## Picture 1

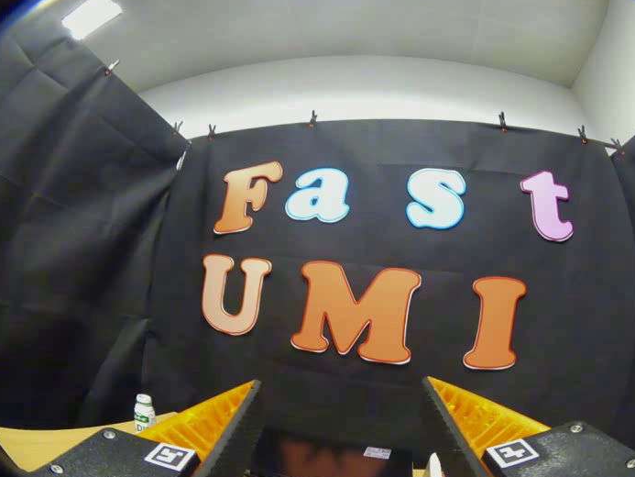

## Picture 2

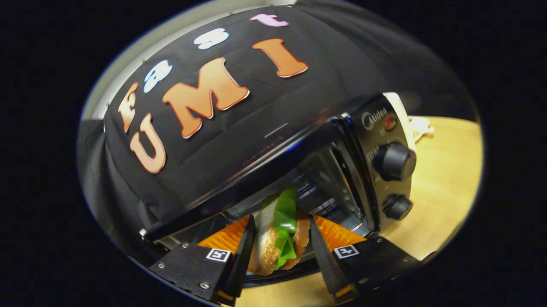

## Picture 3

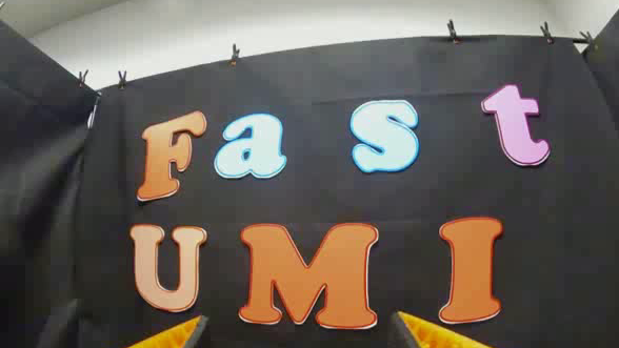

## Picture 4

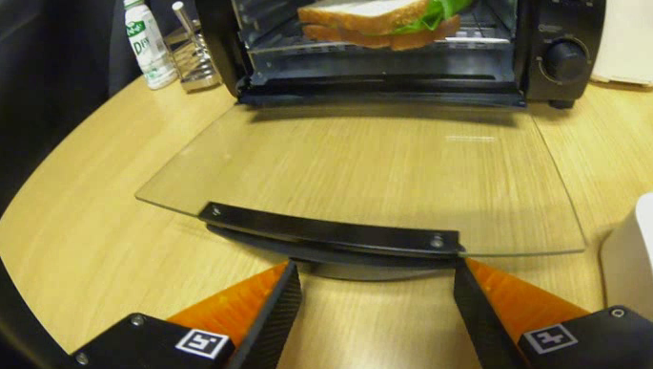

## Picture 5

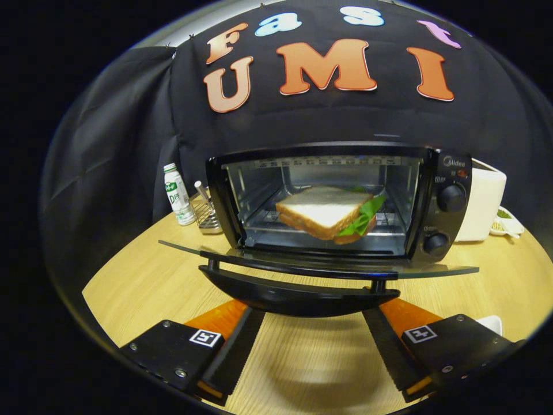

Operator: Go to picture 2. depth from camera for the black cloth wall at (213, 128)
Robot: 49.6 cm
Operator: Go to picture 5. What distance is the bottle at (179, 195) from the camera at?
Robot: 45.1 cm
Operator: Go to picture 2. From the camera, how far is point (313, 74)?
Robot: 48.1 cm
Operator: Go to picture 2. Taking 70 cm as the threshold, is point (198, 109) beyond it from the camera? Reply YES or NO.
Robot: NO
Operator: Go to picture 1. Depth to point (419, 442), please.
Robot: 57.7 cm
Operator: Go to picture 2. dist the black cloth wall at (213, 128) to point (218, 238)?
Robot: 50.9 cm
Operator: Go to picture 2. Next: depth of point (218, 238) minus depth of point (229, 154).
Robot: -44.4 cm
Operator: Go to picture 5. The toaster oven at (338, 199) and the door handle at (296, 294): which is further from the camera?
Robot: the toaster oven
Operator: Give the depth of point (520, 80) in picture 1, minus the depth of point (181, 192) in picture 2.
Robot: 110.8 cm
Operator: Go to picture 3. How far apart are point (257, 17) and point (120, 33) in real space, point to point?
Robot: 107.4 cm
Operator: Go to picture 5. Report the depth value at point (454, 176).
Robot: 12.9 cm
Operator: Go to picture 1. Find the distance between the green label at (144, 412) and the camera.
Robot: 46.0 cm
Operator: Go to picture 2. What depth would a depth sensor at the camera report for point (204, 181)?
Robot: 54.1 cm
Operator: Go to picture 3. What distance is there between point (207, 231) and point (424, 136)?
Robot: 65.7 cm
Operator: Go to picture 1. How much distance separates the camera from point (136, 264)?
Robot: 102.1 cm
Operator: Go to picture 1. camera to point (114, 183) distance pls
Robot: 95.0 cm
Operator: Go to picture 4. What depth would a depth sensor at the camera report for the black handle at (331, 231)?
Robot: 16.1 cm
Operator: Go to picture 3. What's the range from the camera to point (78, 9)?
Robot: 202.2 cm
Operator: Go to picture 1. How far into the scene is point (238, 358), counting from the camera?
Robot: 84.2 cm
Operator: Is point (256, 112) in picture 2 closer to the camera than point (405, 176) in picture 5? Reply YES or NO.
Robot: NO
